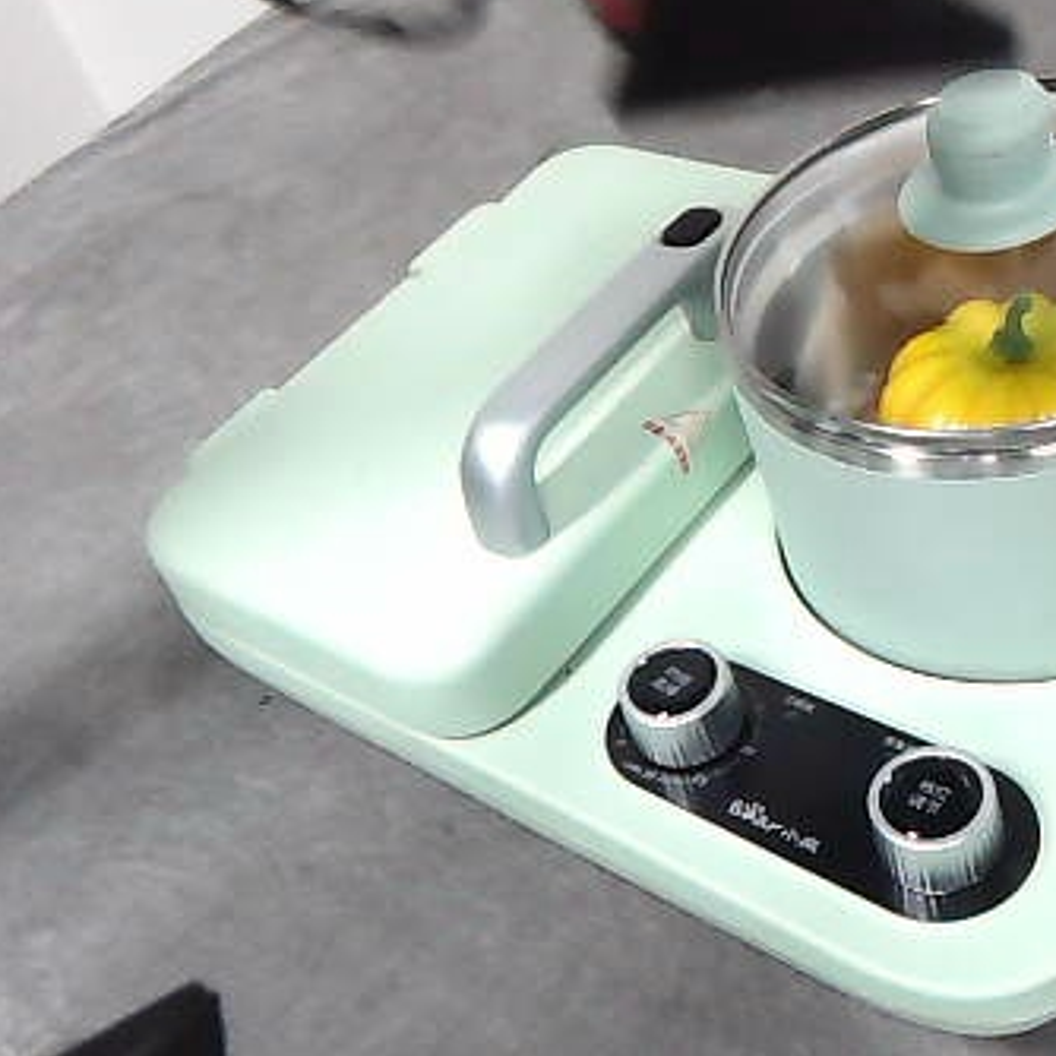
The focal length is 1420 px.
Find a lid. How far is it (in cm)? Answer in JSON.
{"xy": [1022, 213], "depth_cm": 35.9}
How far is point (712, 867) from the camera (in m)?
0.387
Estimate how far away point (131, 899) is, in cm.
49.9
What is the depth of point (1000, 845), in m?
0.364
